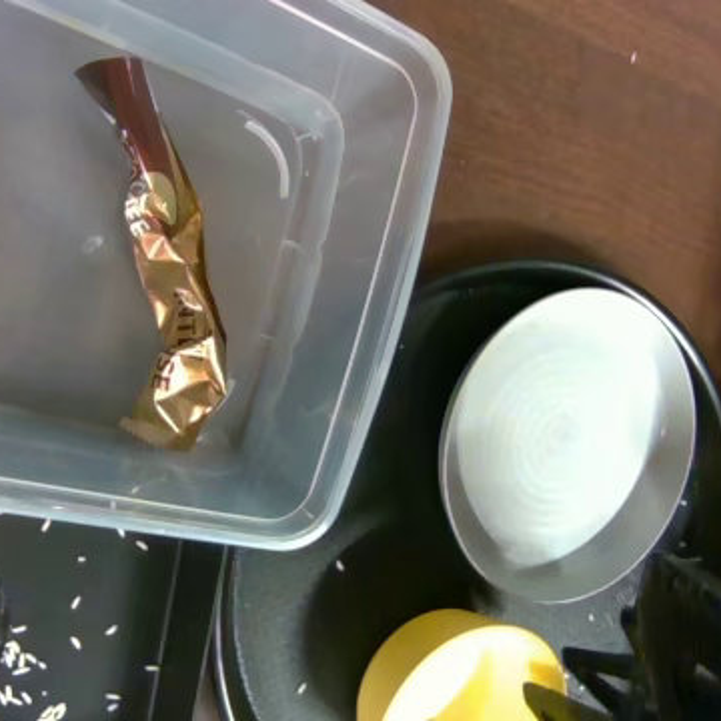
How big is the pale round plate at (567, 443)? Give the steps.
True size ≈ 18.6 cm
Opposite edges: (513, 589), (624, 294)
Size in pixels = √((624 − 513)² + (589 − 294)²) = 315 px
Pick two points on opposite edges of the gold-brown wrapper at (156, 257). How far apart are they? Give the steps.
True size ≈ 15.8 cm
Opposite edges: (132, 58), (181, 450)
Size in pixels = √((181 − 132)² + (450 − 58)²) = 395 px
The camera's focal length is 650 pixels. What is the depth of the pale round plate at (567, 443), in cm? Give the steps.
Depth = focal length × true size ÷ size in pixels = 650 × 18.6 ÷ 315 = 38.4 cm
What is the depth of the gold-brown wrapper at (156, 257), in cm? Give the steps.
Depth = focal length × true size ÷ size in pixels = 650 × 15.8 ÷ 395 = 26.0 cm
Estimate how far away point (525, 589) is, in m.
0.39
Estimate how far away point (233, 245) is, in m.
0.31
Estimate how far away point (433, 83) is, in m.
0.23
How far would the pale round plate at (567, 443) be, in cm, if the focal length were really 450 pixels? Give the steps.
Depth = focal length × true size ÷ size in pixels = 450 × 18.6 ÷ 315 = 26.6 cm
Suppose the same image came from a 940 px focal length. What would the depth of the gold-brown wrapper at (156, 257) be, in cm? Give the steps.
Depth = focal length × true size ÷ size in pixels = 940 × 15.8 ÷ 395 = 37.6 cm
